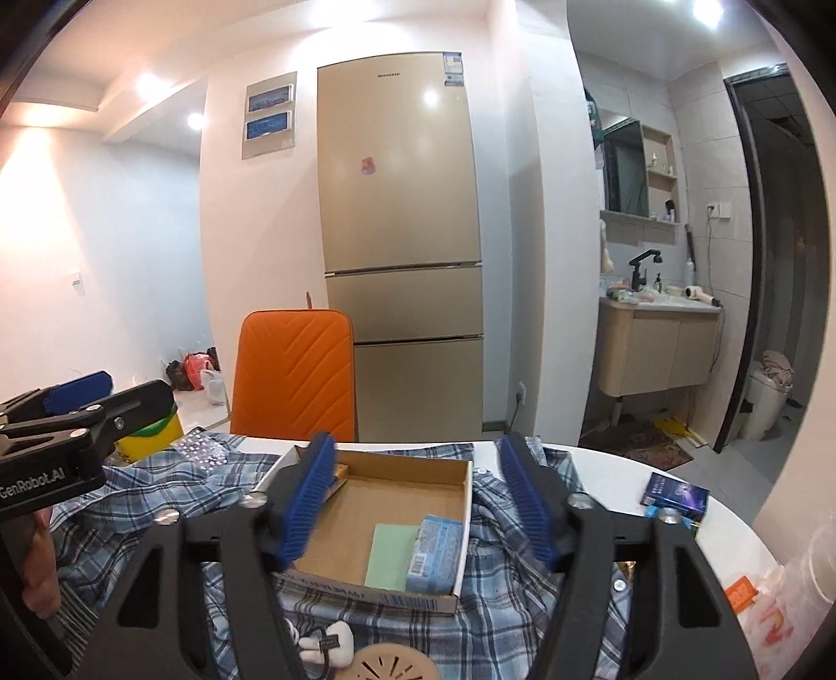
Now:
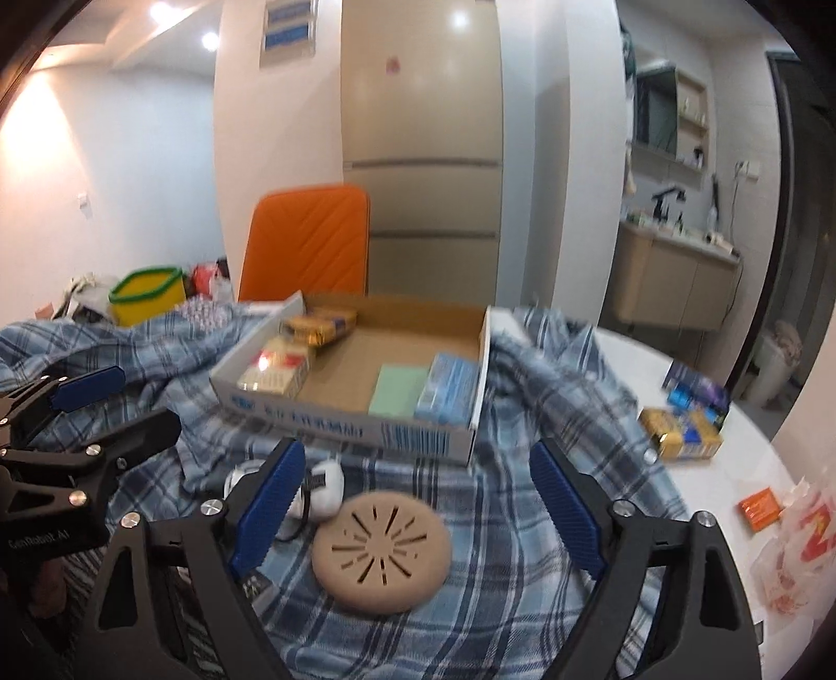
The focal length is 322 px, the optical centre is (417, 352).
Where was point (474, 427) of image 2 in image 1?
[458, 592]
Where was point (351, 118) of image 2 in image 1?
[331, 224]
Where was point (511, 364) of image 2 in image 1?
[492, 518]
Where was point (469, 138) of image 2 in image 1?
[447, 239]
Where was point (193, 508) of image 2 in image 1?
[226, 650]
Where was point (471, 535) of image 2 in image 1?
[458, 670]
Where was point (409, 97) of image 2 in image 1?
[386, 200]
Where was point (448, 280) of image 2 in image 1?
[435, 383]
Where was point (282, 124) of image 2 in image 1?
[265, 220]
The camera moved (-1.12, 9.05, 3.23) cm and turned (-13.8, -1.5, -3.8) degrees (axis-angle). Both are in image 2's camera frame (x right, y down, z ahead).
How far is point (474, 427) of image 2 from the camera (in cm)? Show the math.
Match in image 1: (458, 592)
Lens distortion: too large to triangulate
Estimated depth ≈ 20.3 cm
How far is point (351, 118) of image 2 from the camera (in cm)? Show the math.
Match in image 1: (331, 224)
Lens distortion: too large to triangulate
Estimated depth ≈ 80.0 cm
